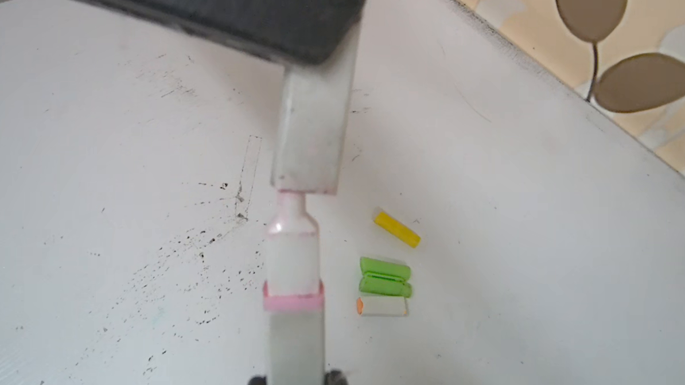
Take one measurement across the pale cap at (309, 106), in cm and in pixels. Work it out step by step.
Actual span: about 1.3 cm
Endpoints: (281, 102), (347, 112)
Span in the image = sqrt((347 - 281)^2 + (112 - 102)^2) = 67 px
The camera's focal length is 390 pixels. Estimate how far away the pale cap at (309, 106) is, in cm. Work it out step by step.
Depth = focal length * actual span / span in the image = 390 * 1.3 / 67 = 7.6 cm
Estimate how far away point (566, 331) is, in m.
0.33
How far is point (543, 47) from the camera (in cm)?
53.0
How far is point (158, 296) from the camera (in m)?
0.29
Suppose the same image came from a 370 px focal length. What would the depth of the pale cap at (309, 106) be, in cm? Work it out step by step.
Depth = focal length * actual span / span in the image = 370 * 1.3 / 67 = 7.2 cm
